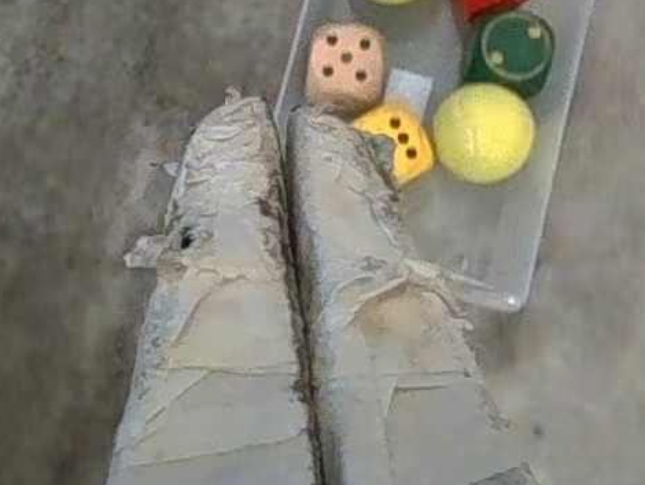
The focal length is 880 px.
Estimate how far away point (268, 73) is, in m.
0.648
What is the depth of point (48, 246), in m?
0.646
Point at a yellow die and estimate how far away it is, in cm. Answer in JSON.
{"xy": [393, 121], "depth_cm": 58.2}
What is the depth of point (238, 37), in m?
0.652
